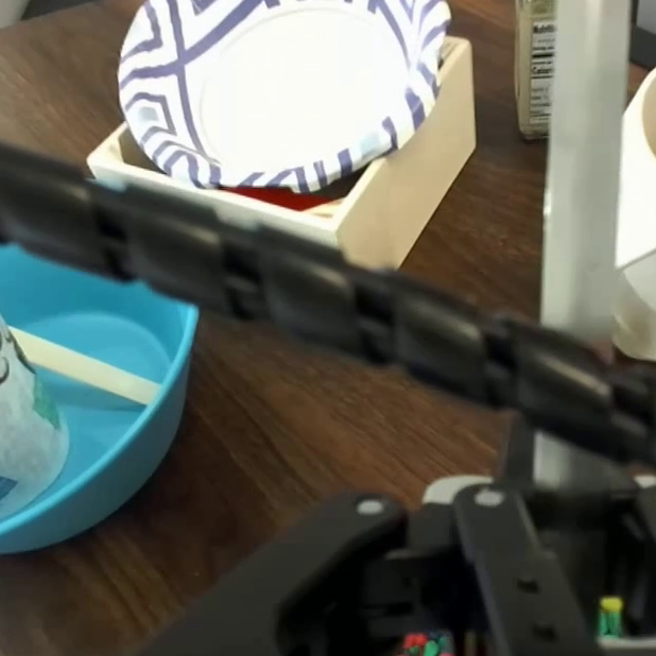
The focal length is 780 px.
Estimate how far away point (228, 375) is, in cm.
36.1
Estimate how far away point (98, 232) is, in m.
0.082
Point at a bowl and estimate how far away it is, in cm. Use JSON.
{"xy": [278, 88], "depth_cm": 39.1}
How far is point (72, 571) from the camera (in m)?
0.316
